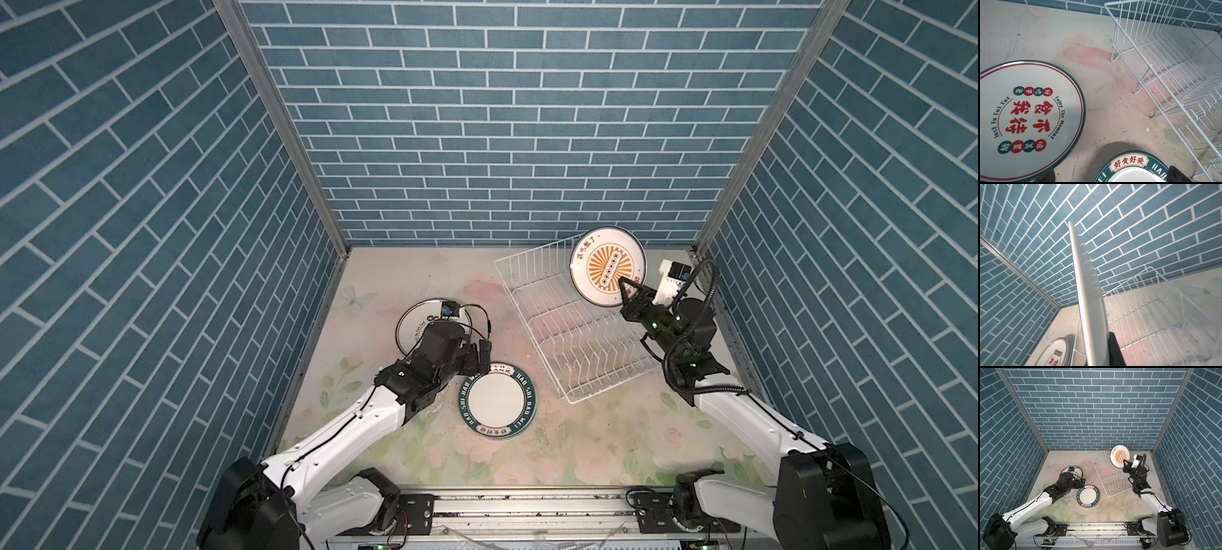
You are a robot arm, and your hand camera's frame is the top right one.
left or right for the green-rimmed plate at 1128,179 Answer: Right.
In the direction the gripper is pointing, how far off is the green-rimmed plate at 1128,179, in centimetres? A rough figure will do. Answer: 8 centimetres.
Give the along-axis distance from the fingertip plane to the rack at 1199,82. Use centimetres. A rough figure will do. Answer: 32 centimetres.
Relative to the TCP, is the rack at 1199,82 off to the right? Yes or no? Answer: Yes.
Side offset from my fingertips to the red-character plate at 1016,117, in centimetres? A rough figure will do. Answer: Left 16 centimetres.
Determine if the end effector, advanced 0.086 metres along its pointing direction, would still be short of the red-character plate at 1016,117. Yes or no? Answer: Yes.
